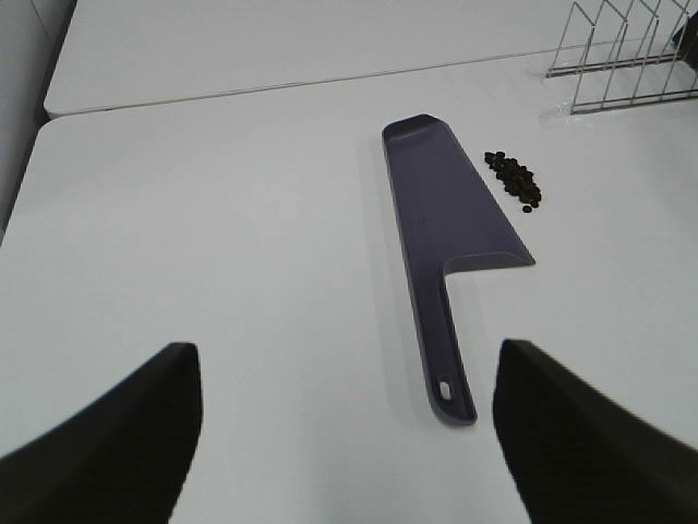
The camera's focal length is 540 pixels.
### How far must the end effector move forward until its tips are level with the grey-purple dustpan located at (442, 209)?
The grey-purple dustpan located at (442, 209) is 41.0 cm ahead.

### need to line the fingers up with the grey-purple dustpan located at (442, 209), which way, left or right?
The answer is right.

